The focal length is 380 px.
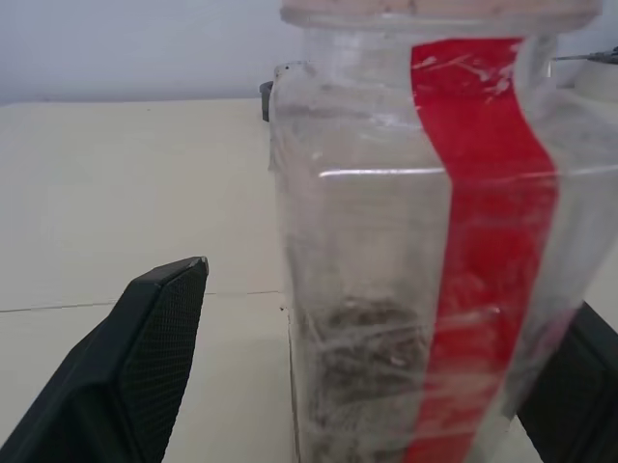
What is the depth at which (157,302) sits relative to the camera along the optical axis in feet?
0.23

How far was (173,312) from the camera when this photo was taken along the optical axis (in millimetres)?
76

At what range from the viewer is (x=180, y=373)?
0.08 m

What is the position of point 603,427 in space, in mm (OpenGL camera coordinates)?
(49, -33, -62)

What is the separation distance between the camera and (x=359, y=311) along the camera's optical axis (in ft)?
0.25

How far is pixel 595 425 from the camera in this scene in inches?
2.46

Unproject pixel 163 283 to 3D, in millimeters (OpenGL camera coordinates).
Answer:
(-29, -10, -74)

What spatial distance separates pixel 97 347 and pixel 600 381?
3.24 inches

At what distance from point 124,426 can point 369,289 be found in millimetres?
54

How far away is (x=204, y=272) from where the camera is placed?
3.87 inches

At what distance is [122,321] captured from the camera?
64 mm

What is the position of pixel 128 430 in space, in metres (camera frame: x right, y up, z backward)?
(-0.029, -0.032, -0.060)

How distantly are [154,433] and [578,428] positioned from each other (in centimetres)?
7.4

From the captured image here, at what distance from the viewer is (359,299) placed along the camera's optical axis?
83 millimetres

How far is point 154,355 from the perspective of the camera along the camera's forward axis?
6.6 cm
